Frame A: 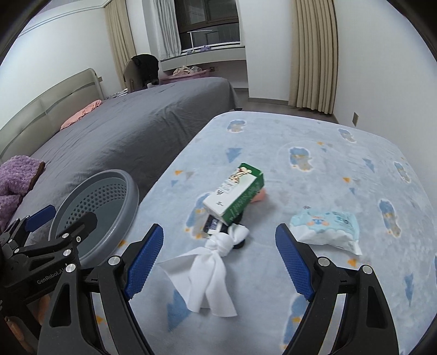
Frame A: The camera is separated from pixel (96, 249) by 19.0 cm.
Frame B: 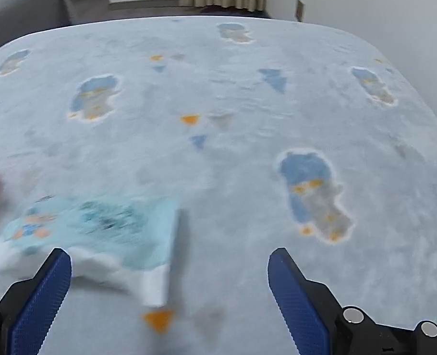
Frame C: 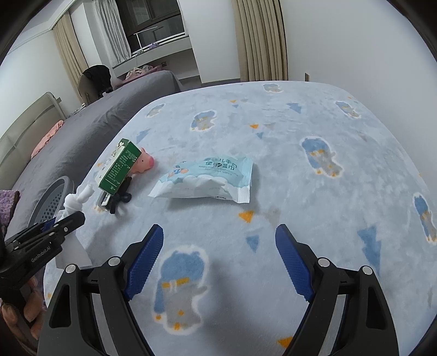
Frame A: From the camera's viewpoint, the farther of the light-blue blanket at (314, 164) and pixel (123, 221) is the light-blue blanket at (314, 164).
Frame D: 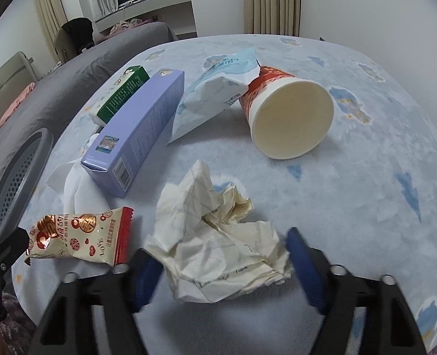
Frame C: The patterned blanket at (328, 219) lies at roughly 14.7 cm from the camera.
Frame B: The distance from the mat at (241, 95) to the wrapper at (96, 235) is 20.6 cm.
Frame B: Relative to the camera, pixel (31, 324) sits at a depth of 6.6 cm.
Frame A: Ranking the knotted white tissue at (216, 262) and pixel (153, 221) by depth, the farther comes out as pixel (153, 221).
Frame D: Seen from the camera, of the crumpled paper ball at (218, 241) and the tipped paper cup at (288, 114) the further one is the tipped paper cup.
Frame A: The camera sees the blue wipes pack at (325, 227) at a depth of 16.7 cm.
